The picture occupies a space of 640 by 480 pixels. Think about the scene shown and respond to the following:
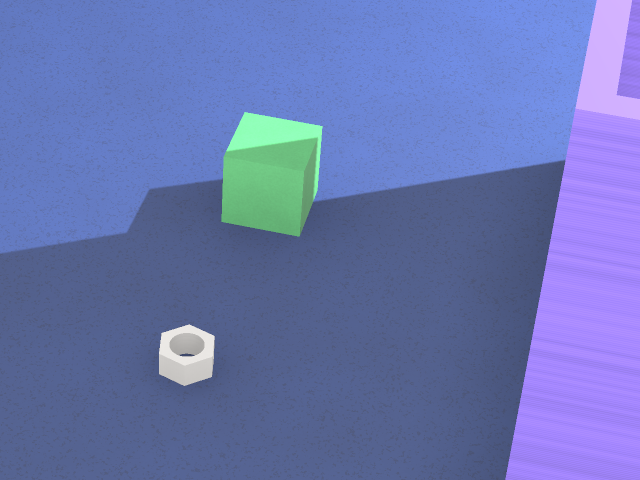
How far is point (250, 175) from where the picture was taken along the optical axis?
0.662 m

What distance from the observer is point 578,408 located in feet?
1.354

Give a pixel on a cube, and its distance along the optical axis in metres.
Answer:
[271, 174], 0.660 metres

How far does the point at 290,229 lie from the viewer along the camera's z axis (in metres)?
0.674

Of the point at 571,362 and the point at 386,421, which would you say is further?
the point at 386,421

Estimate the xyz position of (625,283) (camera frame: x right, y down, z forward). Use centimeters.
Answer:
(7.0, 1.0, 38.7)

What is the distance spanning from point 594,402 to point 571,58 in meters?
0.408

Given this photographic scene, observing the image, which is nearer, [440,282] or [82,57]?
[440,282]

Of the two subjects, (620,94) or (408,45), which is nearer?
(620,94)

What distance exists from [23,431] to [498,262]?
20.4 centimetres

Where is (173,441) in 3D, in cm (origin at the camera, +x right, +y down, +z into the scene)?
(-5.1, 7.0, 58.2)

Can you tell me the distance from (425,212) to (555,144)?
0.264 ft

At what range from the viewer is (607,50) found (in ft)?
1.250

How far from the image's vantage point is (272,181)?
66.2 cm

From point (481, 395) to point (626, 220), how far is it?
242mm

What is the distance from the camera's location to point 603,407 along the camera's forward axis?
411 mm

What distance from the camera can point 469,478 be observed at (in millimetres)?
577

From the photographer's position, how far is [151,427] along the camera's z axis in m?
0.587
